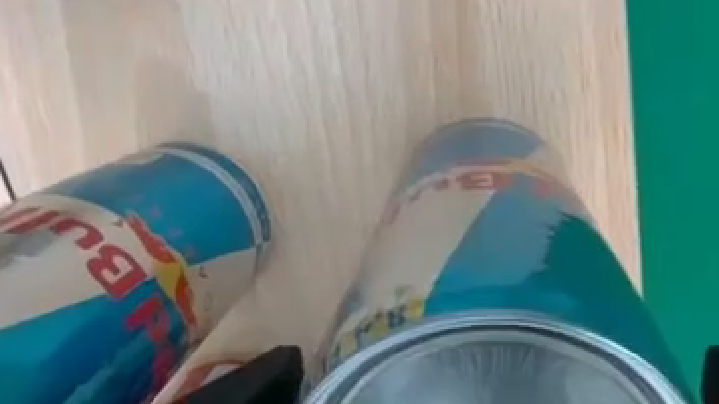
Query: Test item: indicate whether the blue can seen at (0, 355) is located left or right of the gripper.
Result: Left
